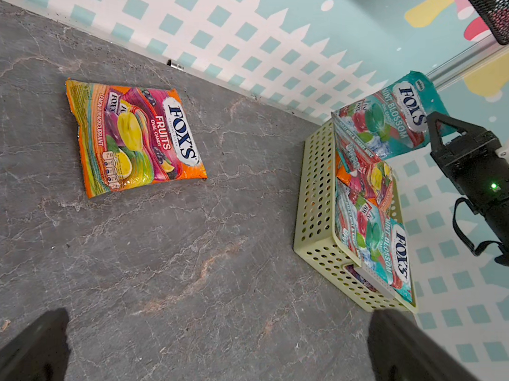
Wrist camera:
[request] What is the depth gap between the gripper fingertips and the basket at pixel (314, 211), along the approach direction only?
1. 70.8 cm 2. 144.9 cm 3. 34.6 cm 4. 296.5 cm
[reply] 3. 34.6 cm
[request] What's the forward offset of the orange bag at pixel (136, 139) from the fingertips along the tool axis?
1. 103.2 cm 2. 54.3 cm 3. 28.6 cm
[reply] 3. 28.6 cm
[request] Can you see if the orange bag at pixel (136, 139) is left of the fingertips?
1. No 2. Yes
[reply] 2. Yes
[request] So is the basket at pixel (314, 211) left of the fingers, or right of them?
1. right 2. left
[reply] 1. right
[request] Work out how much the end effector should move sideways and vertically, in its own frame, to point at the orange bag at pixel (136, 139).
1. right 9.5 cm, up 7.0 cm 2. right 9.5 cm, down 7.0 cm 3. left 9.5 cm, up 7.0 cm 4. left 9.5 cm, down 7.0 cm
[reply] 4. left 9.5 cm, down 7.0 cm
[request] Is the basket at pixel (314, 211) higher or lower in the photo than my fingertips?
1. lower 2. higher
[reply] 2. higher
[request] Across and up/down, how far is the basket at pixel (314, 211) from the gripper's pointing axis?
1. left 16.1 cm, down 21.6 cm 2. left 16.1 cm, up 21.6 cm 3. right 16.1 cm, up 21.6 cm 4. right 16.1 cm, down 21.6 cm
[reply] 4. right 16.1 cm, down 21.6 cm
